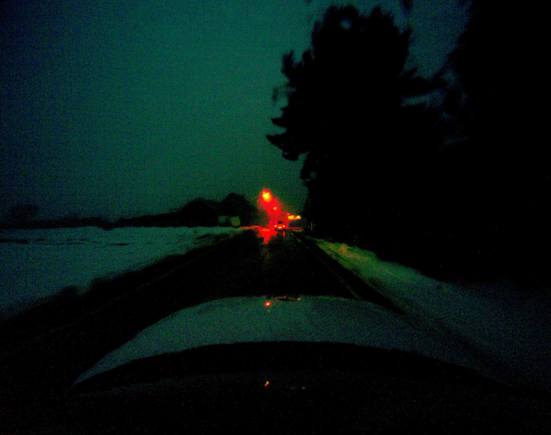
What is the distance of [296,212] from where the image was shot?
32.1 metres

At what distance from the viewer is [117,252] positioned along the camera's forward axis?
978 cm

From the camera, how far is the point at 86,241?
16.3 m

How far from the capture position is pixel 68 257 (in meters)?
8.37

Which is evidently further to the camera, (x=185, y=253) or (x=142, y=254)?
(x=142, y=254)

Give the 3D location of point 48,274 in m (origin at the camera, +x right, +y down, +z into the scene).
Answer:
(-6.97, 1.73, 6.22)

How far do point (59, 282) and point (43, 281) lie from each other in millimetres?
712

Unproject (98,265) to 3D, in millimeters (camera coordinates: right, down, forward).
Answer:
(-6359, 1721, 7241)

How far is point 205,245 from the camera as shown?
1122 centimetres

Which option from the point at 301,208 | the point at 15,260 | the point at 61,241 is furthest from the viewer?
the point at 301,208

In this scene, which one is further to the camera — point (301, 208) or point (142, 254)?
point (301, 208)

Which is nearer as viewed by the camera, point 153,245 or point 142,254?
point 142,254

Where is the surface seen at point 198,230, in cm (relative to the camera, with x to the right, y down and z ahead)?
(-448, 80, 1142)

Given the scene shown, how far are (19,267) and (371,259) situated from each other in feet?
38.3

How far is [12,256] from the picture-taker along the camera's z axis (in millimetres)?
9838

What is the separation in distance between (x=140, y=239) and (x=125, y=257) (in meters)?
8.68

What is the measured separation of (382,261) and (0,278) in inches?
423

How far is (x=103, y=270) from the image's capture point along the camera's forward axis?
672 cm

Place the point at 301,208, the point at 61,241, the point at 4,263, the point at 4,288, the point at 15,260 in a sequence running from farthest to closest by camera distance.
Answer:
the point at 301,208, the point at 61,241, the point at 15,260, the point at 4,263, the point at 4,288

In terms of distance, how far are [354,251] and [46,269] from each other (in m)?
10.5

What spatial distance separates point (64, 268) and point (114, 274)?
3.09 meters

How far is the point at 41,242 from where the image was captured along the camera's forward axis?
17.1 m

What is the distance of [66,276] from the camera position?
20.5 ft
